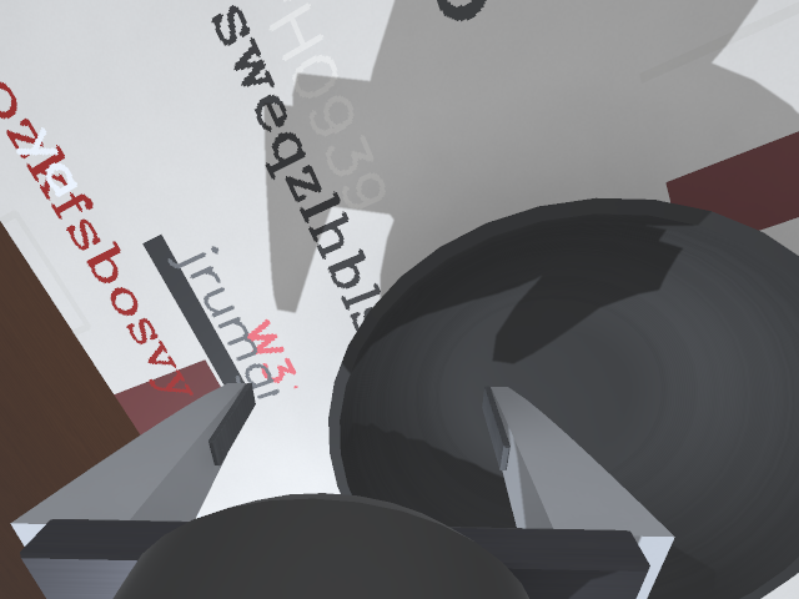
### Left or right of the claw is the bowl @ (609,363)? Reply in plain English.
Relative to the end effector, the bowl falls on the right.

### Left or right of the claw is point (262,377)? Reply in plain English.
Relative to the end effector, point (262,377) falls on the left.

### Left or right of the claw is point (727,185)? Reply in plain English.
Relative to the end effector, point (727,185) falls on the right.

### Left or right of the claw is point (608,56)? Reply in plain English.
Relative to the end effector, point (608,56) falls on the right.

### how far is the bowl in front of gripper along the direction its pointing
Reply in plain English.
The bowl lies ahead of the gripper tips, along the gripper axis, by 0.007 m.

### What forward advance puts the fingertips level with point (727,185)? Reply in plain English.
Along where the gripper points, the separation between its tips and point (727,185) is 0.015 m.

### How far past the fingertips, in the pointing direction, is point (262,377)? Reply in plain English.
Point (262,377) lies ahead of the gripper tips, along the gripper axis, by 0.022 m.

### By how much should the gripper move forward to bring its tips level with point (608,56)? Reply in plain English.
Along where the gripper points, the separation between its tips and point (608,56) is 0.022 m.

